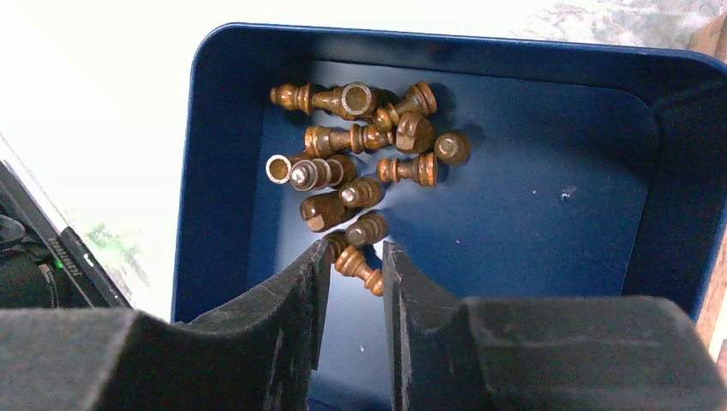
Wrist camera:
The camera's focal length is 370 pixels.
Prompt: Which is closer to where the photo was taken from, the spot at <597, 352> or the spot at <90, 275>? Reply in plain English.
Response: The spot at <597, 352>, by the look of it.

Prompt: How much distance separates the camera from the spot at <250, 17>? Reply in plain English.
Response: I'd say 20.1 cm.

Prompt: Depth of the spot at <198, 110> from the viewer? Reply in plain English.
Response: 15.1 cm from the camera.

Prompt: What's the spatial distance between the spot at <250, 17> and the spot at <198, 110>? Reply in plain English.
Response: ~8.0 cm

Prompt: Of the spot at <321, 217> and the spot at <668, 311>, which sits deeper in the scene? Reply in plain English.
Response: The spot at <321, 217> is further away.

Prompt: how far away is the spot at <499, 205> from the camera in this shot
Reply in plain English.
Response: 17.0 cm from the camera.

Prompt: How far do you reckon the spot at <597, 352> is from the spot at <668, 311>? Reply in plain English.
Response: Best guess: 0.9 cm.

